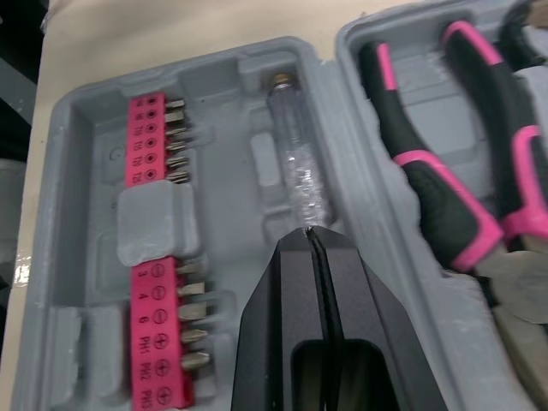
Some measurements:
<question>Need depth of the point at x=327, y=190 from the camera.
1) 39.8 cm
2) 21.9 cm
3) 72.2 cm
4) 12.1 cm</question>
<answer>4</answer>
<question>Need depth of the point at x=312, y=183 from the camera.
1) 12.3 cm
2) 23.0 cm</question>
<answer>1</answer>
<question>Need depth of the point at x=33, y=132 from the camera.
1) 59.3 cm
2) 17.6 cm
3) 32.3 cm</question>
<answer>2</answer>
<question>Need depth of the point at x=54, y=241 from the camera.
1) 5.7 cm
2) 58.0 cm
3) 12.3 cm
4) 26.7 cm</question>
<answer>3</answer>
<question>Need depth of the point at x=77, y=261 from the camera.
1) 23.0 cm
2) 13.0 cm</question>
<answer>2</answer>
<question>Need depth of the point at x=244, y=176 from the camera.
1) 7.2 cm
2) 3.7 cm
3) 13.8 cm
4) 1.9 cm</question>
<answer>3</answer>
